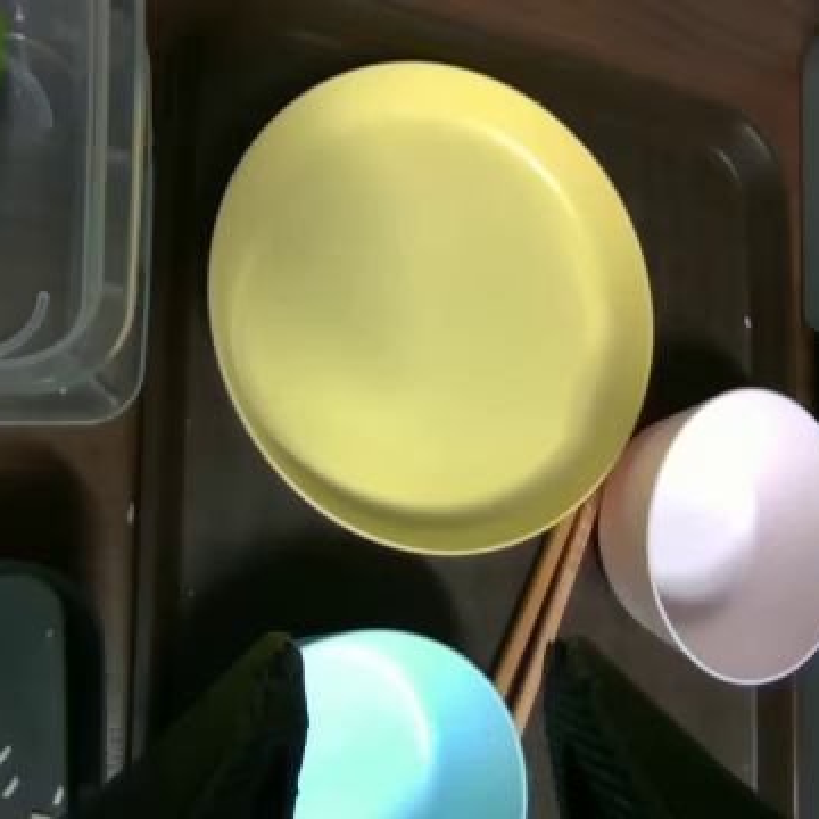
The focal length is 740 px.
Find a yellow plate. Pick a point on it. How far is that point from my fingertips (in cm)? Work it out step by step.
Where the fingertips would meet: at (412, 672), depth ≈ 9.5 cm
Yellow plate: at (431, 299), depth ≈ 29.2 cm
Forward = object depth - fingertip depth = 29.2 - 9.5 = 19.7 cm
Right of the fingertips ≈ 0.5 cm
Down from the fingertips ≈ -7.8 cm
Straight-line distance = √(forward² + right² + down²) = √(19.7² + 0.5² + (-7.8)²) = 21.2 cm
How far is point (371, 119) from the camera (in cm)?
27.4
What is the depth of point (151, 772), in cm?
6.3
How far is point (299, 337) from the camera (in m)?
0.267
